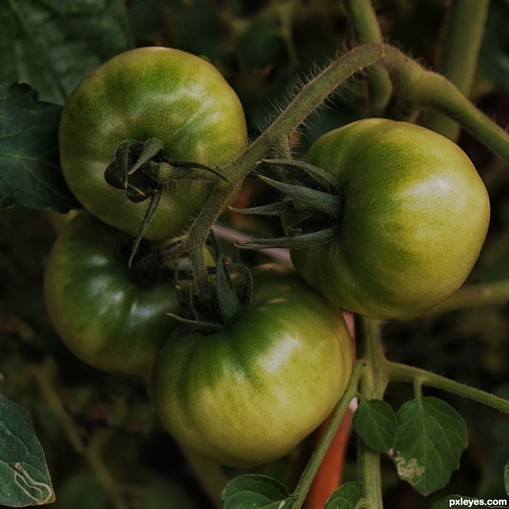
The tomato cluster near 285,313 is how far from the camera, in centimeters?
33.4
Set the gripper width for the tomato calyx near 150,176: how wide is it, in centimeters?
4.1
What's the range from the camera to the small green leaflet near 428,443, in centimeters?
34.6
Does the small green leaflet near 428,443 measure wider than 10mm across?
yes
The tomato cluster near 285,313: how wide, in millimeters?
138
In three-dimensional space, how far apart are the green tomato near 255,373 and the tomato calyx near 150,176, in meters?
0.074
